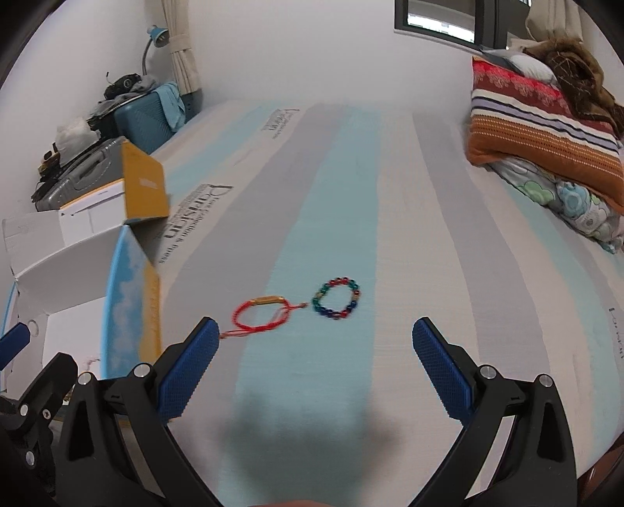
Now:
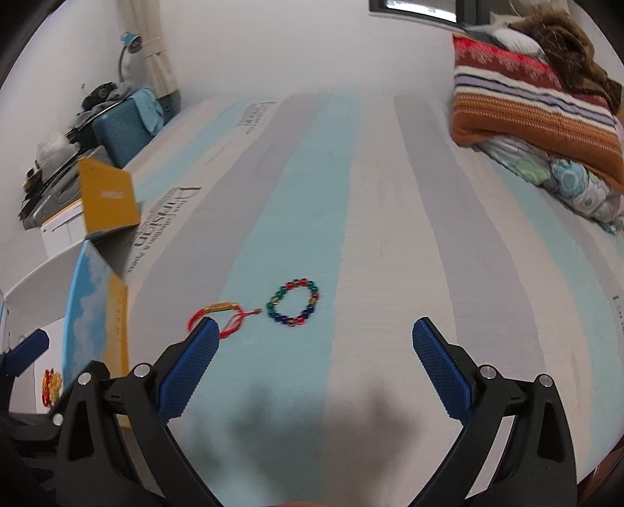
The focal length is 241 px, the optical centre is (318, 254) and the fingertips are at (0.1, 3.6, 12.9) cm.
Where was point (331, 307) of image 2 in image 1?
[371, 303]
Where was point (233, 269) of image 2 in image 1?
[275, 266]
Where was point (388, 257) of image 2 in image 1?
[417, 263]
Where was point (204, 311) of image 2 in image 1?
[250, 304]
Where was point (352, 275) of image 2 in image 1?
[387, 277]
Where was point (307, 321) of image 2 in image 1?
[351, 316]
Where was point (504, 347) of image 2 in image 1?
[513, 347]
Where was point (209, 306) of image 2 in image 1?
[255, 299]
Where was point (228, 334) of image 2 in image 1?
[275, 325]
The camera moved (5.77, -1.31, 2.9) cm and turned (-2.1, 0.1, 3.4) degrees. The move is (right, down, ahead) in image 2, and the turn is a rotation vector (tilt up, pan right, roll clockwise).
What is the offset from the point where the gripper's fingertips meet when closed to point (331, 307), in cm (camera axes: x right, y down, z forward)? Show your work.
Match in image 1: (371, 303)
Lens distortion: small
Corrected for the turn = (371, 303) rotated by (2.1, -0.1, -3.4) degrees = (373, 291)
Shift in x = 373 - 331 = 42 px
Pixels from centre = 373 - 318 = 55 px
Depth = (focal length · move right - pixels from centre · move ahead) / shift = (241 · 5.77 - 55 · 2.9) / 42 = (1390.57 - 159.5) / 42 = 1231.07 / 42 = 29.3 cm
Right of the camera ≈ 1.6 cm
Down from the camera ≈ 6.6 cm
Offset = (right, down, depth) - fingertips = (1.6, 6.6, 29.3) - (0.1, 3.6, 12.9) = (1.5, 3.0, 16.4) cm
Between the fingers? no
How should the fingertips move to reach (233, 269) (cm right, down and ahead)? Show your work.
Match in image 1: (275, 266)
Lens distortion: too large to triangulate
Depth ≈ 32.7 cm
Right of the camera ≈ -12.2 cm
Down from the camera ≈ 2.2 cm
Offset = (right, down, depth) - fingertips = (-12.2, 2.2, 32.7) - (0.1, 3.6, 12.9) = (-12.3, -1.4, 19.8) cm
Between the fingers? no
